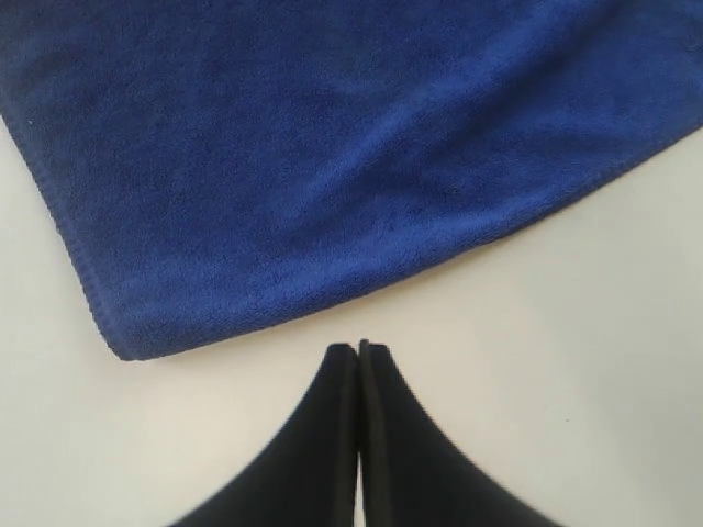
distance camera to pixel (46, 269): 253 millimetres
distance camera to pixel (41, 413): 247 millimetres
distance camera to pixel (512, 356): 255 millimetres
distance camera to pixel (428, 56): 265 millimetres
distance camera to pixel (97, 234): 253 millimetres
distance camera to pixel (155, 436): 247 millimetres
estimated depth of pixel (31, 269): 253 millimetres
